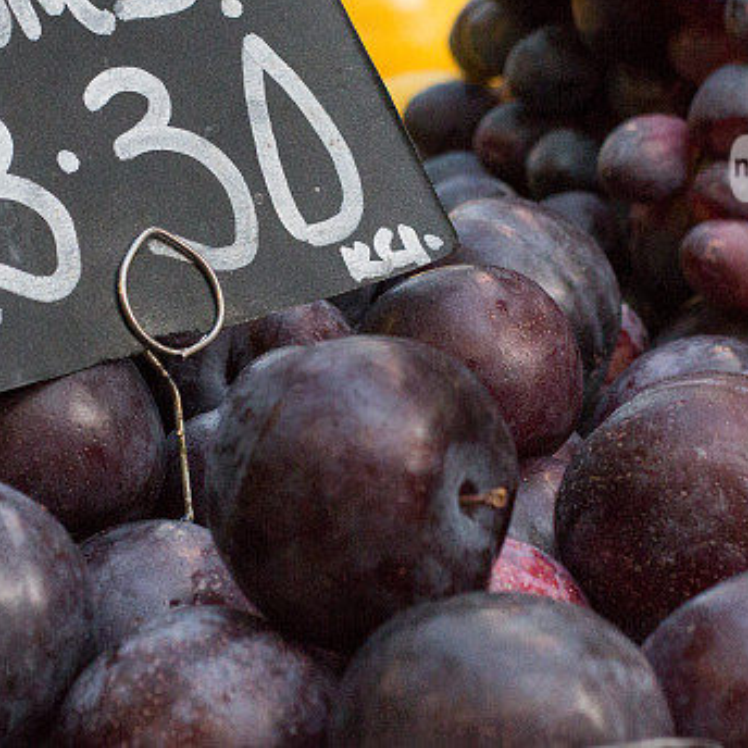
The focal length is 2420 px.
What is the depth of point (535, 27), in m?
0.69
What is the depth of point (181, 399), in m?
0.51
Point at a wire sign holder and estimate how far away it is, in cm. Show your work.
Position in the image: (164, 346)
Edge pixels: (159, 227), (190, 520)
Size in the image = sqrt((190 - 159)**2 + (520 - 227)**2) = 295 px
Physical size ~ 6.0 cm
Depth = focal length * physical size / size in the image = 2420 * 6.0 / 295 = 49.2 cm
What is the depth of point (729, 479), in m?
0.46
